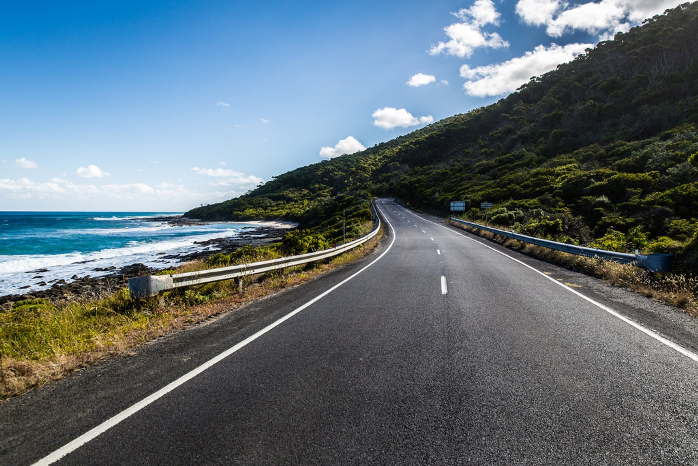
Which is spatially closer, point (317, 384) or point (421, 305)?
point (317, 384)

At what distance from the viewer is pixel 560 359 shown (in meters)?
3.95

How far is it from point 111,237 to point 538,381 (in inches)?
2358

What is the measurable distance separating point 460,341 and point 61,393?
4.80 metres

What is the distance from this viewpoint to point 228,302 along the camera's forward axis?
7.02m

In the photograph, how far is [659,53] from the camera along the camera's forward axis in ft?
184

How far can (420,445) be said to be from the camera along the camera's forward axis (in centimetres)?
240

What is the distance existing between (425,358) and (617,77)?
7877 cm

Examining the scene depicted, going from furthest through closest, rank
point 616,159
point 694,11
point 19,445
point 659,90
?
1. point 694,11
2. point 659,90
3. point 616,159
4. point 19,445

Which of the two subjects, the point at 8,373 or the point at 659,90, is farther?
the point at 659,90

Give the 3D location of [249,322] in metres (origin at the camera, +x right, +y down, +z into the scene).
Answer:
(-1.77, 1.60, 5.57)

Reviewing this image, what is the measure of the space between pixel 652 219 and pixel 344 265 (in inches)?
735

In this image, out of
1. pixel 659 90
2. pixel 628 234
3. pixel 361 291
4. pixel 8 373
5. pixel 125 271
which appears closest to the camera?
pixel 8 373

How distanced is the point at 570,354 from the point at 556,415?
5.47 feet

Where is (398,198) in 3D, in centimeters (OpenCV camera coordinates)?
(1225, -855, 7619)

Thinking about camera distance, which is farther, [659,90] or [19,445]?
[659,90]

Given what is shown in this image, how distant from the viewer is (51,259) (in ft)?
92.2

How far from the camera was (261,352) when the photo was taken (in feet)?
13.8

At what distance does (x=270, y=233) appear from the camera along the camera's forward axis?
5681 cm

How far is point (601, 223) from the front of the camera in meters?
20.4

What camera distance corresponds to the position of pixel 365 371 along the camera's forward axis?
3.62 m

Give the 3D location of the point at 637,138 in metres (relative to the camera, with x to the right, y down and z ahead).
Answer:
(38.40, -12.63, 41.38)

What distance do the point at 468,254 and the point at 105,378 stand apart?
13.9 metres
